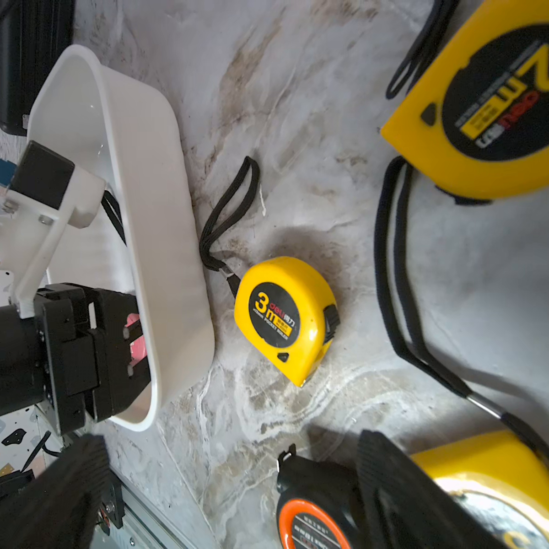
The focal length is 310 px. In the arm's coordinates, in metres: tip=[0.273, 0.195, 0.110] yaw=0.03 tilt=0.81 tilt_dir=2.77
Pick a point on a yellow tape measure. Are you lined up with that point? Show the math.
Yellow tape measure: at (504, 489)
Going straight down, the gripper lands at: (361, 351)
Gap right in the picture ≈ 0.061 m
Gap up in the picture ≈ -0.023 m
Picture right, in the arm's axes = (cos(yaw), sin(yaw)) = (cos(0.03), sin(0.03)) = (1.000, 0.030)
Picture up, in the arm's axes = (-sin(yaw), cos(yaw)) = (-0.030, 1.000)
Move = gap right × picture right + gap up × picture up = 0.061 × (1.000, 0.030) + (-0.023) × (-0.030, 1.000) = (0.062, -0.021) m
Goal = tip + move = (0.273, 0.195) + (0.062, -0.021) = (0.335, 0.174) m
Length of the move = √(0.062² + (-0.021)²) = 0.065 m
Lined up (within 0.02 m)? 0.065 ≥ 0.02, so no
